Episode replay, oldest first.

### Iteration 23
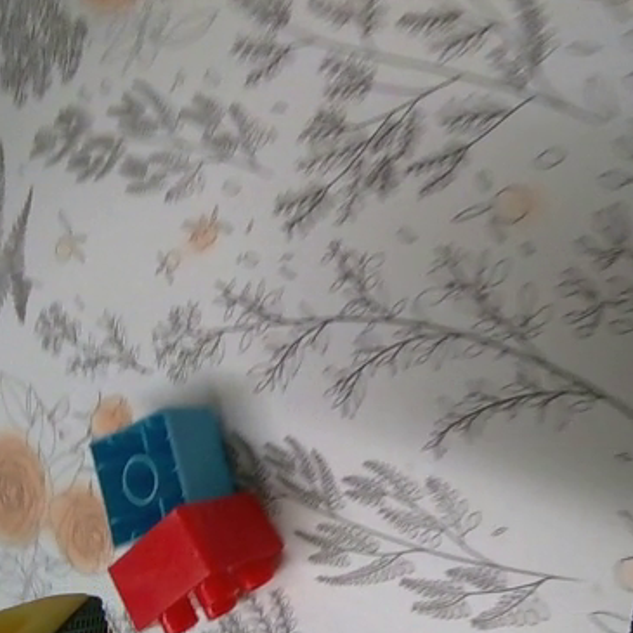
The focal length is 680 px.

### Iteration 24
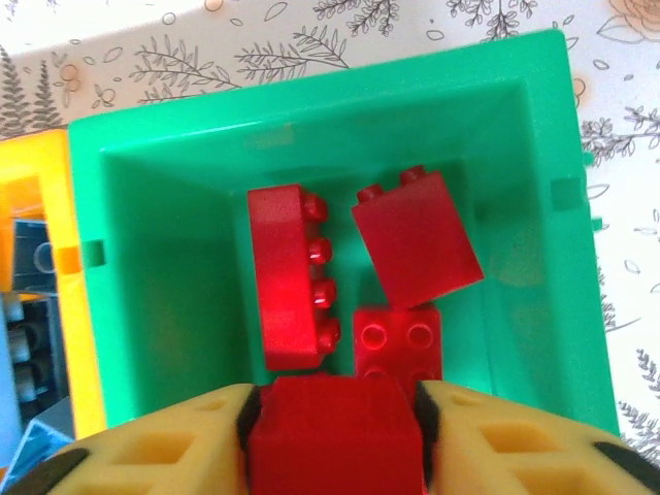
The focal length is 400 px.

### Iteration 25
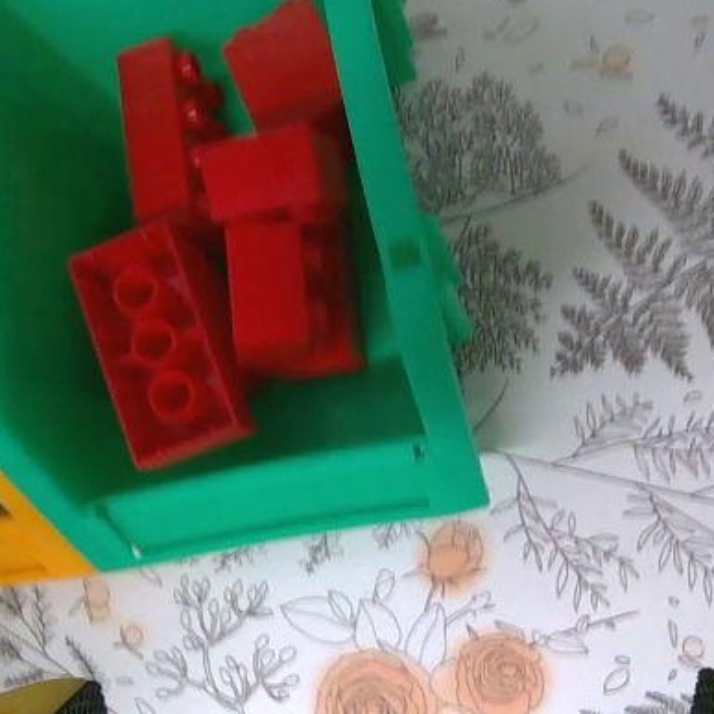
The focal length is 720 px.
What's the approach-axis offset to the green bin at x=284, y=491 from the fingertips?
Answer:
10.0 cm
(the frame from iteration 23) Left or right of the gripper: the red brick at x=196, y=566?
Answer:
left
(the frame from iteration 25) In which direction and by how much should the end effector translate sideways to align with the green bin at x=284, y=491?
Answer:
2.9 cm left
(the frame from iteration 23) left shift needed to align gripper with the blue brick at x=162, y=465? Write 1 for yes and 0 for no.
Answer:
1
